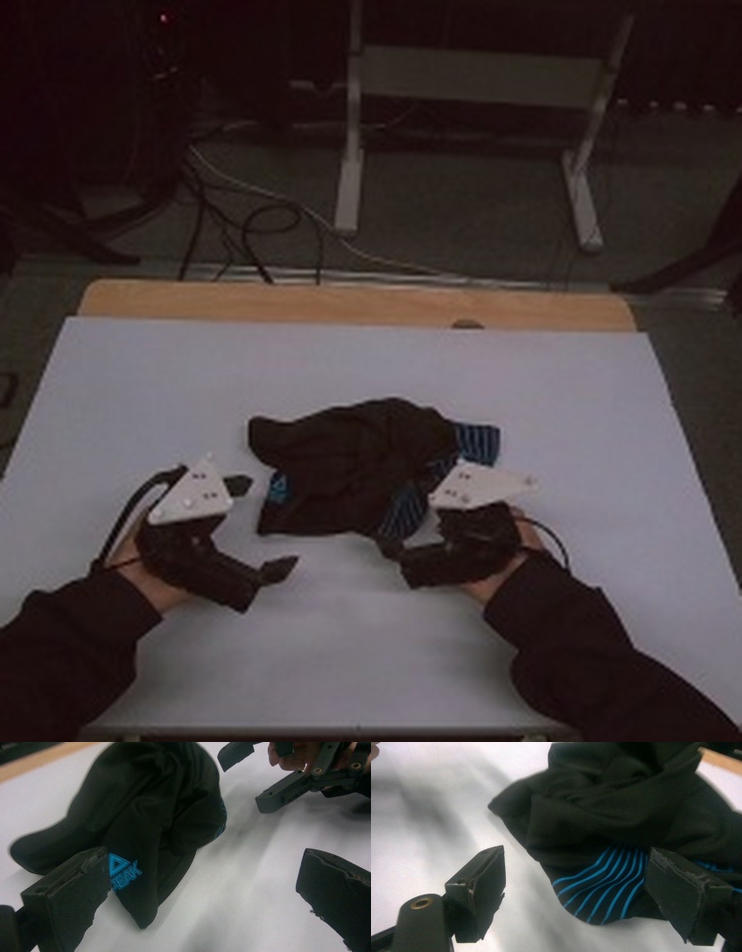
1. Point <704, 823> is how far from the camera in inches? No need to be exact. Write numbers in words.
Five inches
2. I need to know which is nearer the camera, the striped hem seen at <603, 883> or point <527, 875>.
The striped hem seen at <603, 883>
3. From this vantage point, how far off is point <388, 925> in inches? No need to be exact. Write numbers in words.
Six inches
